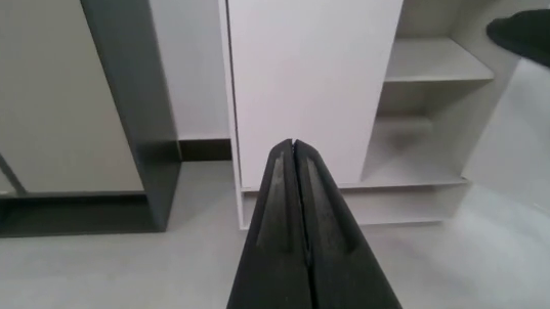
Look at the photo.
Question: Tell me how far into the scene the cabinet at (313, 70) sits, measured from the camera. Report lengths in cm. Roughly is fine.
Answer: 53 centimeters.

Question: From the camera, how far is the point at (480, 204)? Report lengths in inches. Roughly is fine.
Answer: 34 inches.

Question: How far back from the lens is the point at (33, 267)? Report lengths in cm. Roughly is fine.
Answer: 69 centimeters.

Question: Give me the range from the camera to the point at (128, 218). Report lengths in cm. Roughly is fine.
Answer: 76 centimeters.

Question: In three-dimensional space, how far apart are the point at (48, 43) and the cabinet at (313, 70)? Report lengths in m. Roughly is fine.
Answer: 0.39 meters.

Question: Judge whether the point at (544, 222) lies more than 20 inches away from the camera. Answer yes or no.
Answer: Yes.

